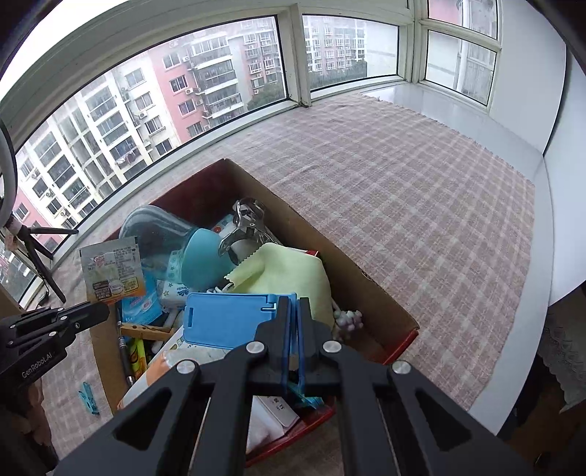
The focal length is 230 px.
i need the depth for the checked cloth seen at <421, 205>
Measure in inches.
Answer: 12.4 inches
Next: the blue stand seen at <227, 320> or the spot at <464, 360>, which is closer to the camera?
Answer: The blue stand seen at <227, 320>
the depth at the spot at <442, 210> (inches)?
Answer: 11.9 inches
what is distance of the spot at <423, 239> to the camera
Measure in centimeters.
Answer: 27.7 centimeters
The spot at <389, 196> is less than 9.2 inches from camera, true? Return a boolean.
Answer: False
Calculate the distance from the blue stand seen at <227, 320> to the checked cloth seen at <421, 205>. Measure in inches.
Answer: 12.8 inches
